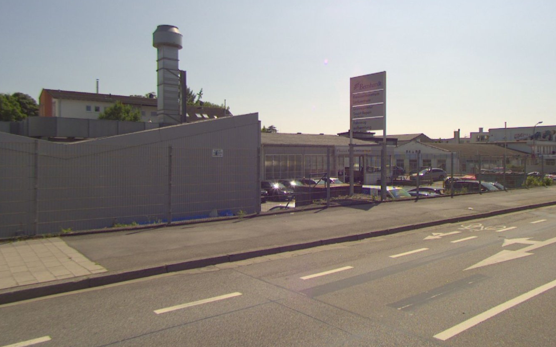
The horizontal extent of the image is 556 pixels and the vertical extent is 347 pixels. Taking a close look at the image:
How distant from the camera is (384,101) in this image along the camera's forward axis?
47.6ft

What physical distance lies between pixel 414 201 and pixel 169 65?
45.5ft

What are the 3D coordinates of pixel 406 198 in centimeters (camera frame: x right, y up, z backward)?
(451, -86, -1437)

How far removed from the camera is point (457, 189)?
54.7ft

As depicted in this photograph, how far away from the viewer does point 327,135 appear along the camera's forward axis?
191 ft

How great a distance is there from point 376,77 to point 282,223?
7.77m

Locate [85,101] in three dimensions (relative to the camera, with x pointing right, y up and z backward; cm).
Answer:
(-2960, 1072, -6495)

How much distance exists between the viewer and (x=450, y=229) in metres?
9.59

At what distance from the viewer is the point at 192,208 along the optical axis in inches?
589

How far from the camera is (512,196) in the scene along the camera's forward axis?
16.4 m

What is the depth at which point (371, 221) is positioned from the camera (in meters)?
10.1

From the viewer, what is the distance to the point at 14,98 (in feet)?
242

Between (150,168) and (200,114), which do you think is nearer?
(150,168)

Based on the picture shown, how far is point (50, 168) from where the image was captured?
12195mm

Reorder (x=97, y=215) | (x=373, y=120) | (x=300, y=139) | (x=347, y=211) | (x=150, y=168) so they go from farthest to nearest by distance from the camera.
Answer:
(x=300, y=139)
(x=373, y=120)
(x=150, y=168)
(x=97, y=215)
(x=347, y=211)

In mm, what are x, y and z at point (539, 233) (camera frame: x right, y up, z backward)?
(5644, -1251, -8750)

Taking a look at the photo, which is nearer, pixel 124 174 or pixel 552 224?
pixel 552 224

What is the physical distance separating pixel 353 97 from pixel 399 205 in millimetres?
4891

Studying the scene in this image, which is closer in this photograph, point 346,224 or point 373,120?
point 346,224

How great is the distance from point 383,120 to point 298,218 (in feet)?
20.6

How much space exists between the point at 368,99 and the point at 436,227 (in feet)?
21.6

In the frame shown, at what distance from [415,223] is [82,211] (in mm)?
9593

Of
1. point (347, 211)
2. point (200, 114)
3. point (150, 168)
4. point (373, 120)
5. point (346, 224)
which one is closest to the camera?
point (346, 224)
